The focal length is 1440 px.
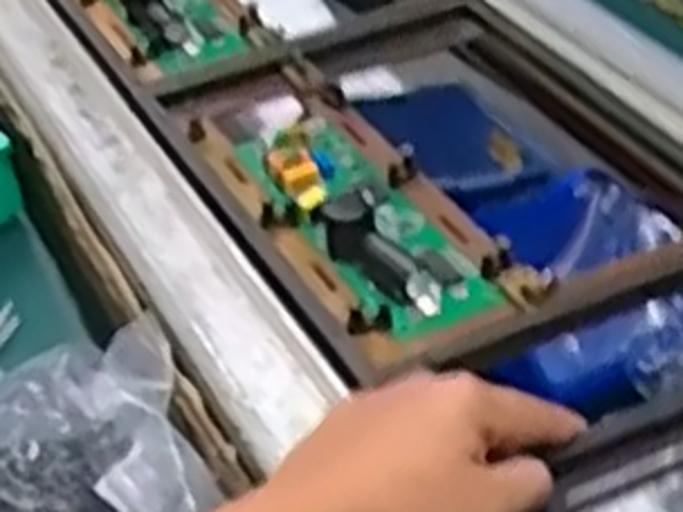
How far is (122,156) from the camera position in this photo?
77.5 cm

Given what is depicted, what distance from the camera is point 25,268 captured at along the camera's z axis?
2.708ft

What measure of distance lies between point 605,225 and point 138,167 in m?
0.260

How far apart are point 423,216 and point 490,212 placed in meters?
0.091

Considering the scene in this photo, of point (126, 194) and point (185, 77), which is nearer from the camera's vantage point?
point (126, 194)

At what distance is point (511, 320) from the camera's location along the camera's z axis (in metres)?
0.639

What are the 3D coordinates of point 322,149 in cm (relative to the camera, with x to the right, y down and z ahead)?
(-1.0, -5.7, 78.0)

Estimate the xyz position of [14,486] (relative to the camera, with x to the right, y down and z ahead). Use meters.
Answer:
(-0.140, 0.099, 0.613)

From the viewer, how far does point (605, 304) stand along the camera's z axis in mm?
646

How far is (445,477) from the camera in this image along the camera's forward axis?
19.50 inches

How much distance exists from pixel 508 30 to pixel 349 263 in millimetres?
278

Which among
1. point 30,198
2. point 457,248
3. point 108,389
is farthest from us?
point 30,198

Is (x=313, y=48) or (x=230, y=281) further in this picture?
(x=313, y=48)

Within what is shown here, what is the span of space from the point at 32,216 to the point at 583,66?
33.9cm

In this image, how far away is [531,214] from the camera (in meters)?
0.809

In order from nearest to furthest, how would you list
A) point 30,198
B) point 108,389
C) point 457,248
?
point 108,389 → point 457,248 → point 30,198

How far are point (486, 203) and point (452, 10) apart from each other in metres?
0.164

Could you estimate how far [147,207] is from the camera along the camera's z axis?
2.418 ft

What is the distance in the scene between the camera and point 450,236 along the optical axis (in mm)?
700

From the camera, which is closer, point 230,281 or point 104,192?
point 230,281

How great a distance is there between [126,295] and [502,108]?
12.13 inches

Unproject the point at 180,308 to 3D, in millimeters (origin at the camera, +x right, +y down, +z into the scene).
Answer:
(-72, 24, 650)

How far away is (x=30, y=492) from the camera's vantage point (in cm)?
61.5
